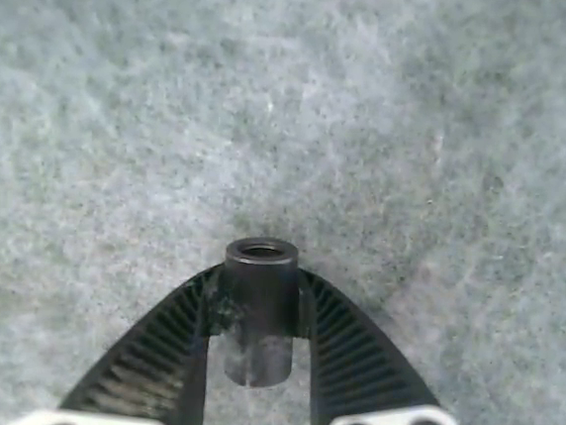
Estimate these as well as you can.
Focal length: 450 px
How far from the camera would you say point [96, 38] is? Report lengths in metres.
Around 0.115 meters
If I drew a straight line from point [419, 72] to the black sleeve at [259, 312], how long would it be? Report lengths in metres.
Around 0.078 meters
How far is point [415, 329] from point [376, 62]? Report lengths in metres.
Around 0.080 meters
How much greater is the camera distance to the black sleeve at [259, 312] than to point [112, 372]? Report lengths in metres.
Around 0.020 meters
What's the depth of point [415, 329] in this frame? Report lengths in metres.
Around 0.138 meters
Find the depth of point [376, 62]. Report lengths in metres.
Around 0.123 meters
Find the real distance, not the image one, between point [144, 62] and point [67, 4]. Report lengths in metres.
Around 0.023 meters
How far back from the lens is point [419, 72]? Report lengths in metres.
Around 0.124 meters
